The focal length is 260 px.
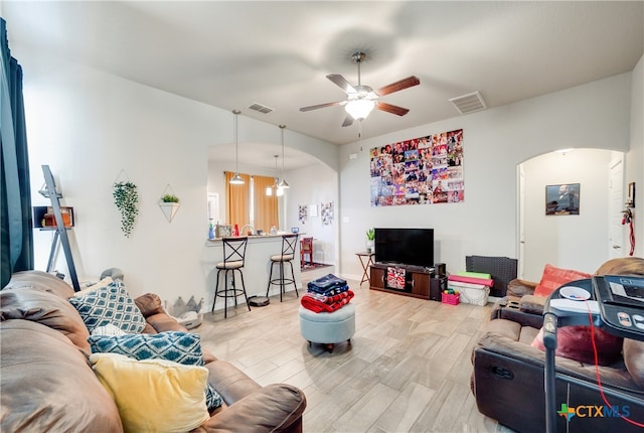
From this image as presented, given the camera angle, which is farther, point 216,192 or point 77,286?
point 216,192

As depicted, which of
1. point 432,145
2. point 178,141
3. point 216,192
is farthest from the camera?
point 216,192

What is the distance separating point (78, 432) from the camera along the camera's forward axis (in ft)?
2.02

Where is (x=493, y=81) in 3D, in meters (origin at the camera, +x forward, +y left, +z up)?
(3.25, -2.11, 1.66)

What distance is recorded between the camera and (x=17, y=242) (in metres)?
1.95

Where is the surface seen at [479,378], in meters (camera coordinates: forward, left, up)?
(1.71, -1.02, -1.04)

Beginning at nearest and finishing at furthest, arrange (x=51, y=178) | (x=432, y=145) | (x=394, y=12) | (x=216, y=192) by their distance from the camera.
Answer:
(x=394, y=12) → (x=51, y=178) → (x=432, y=145) → (x=216, y=192)

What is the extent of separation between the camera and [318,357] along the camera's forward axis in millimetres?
2588

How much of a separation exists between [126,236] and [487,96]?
503 centimetres

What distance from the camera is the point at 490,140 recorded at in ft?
13.7

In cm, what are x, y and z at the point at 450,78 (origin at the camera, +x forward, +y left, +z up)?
(315, -153, 165)

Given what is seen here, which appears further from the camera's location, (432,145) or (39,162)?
(432,145)

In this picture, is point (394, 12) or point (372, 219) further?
point (372, 219)

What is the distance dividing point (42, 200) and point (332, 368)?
3335 millimetres

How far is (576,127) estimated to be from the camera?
3502 millimetres

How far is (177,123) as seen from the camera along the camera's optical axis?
140 inches

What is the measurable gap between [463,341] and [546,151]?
2936mm

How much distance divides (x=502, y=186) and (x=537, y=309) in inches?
96.8

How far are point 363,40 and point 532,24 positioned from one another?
1435mm

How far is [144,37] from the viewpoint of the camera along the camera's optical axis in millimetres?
2389

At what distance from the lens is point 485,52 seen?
266 centimetres

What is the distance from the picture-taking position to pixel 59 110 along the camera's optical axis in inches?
109

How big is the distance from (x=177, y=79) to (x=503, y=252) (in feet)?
16.7
